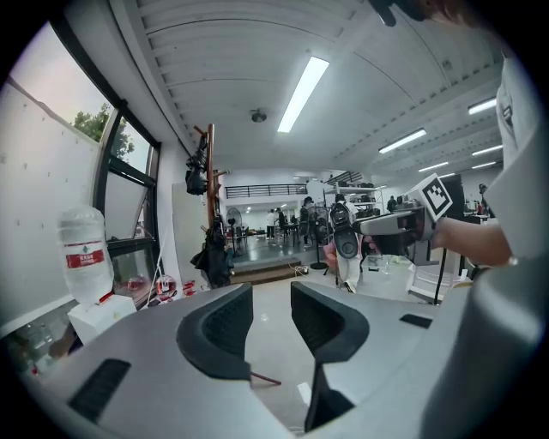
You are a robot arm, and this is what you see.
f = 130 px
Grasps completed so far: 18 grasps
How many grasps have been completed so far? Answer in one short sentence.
So far, 18 grasps have been completed.
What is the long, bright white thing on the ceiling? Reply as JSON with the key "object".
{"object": "ceiling light"}
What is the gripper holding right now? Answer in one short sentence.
The gripper isn't holding anything.
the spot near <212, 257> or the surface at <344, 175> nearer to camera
spot near <212, 257>
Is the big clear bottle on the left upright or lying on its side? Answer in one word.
Upright
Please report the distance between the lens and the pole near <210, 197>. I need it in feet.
1.8
